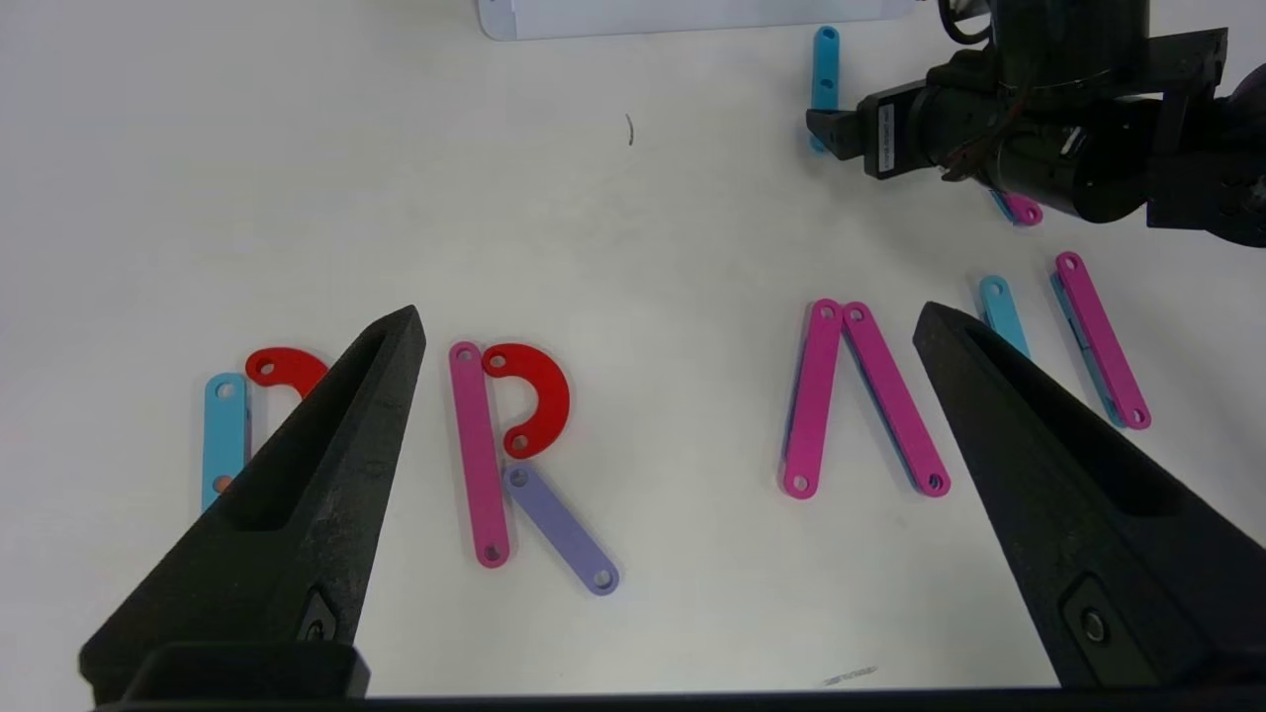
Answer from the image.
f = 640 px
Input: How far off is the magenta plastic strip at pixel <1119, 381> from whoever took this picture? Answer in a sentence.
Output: Seen from the camera, the magenta plastic strip at pixel <1119, 381> lies at a depth of 42.6 cm.
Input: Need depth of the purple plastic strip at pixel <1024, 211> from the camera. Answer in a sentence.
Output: The range from the camera to the purple plastic strip at pixel <1024, 211> is 47.3 cm.
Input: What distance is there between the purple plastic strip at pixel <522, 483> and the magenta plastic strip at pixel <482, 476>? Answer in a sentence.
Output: distance from the purple plastic strip at pixel <522, 483> to the magenta plastic strip at pixel <482, 476> is roughly 2.3 cm
